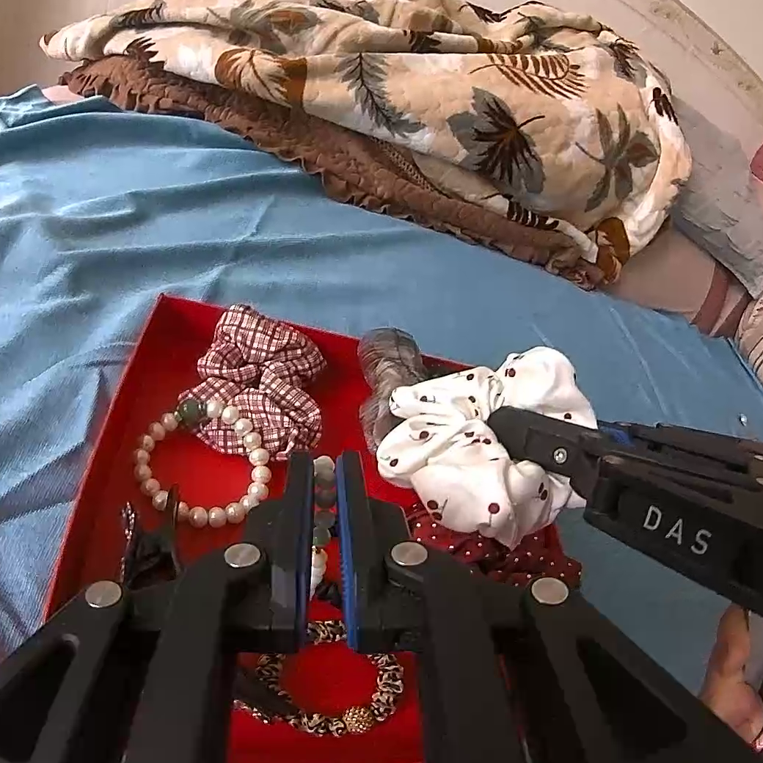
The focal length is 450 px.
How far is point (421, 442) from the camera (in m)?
0.16
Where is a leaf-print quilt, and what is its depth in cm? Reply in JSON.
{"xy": [527, 109], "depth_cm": 44.7}
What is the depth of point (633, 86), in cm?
48.0
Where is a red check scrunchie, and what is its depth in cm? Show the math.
Position in the image: (257, 364)
Edges: (206, 352), (320, 411)
Span in pixels = √((320 − 206)² + (411 − 352)²) = 128 px
Real span ≈ 6.8 cm
Distance = focal length × real span / span in pixels = 450 × 6.8 / 128 = 23.9 cm
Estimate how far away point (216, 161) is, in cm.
46.5
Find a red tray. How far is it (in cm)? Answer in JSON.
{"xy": [331, 678], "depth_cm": 15.2}
